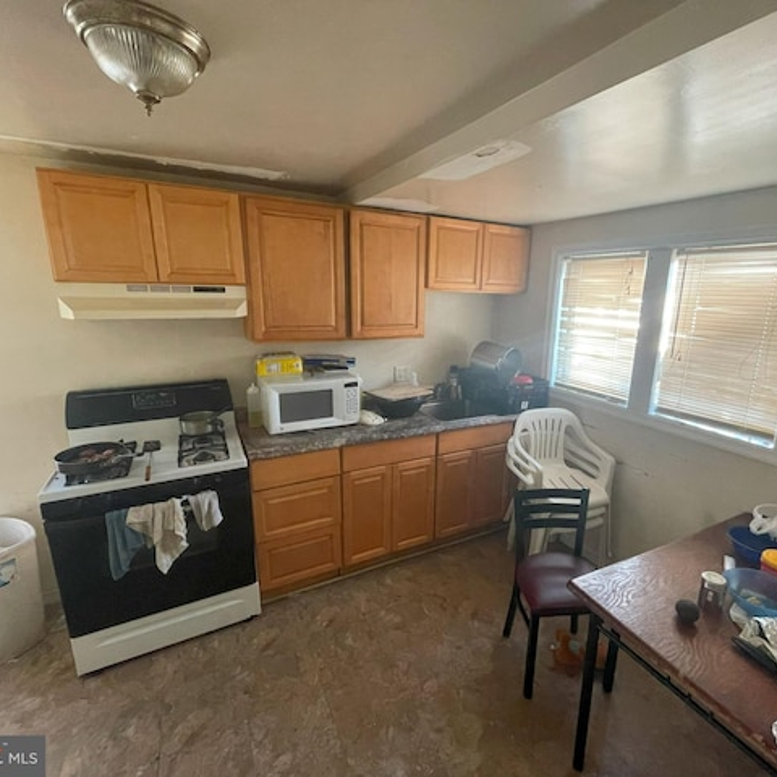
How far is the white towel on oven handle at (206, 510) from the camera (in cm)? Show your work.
Edge pixels: (199, 492), (210, 530)
Real size ≈ 18.4 cm
Apparent size = √((210 − 199)² + (530 − 492)²) = 40 px
Focal length ≈ 410 px
Depth = focal length × real size ÷ apparent size = 410 × 18.4 ÷ 40 = 188.6 cm
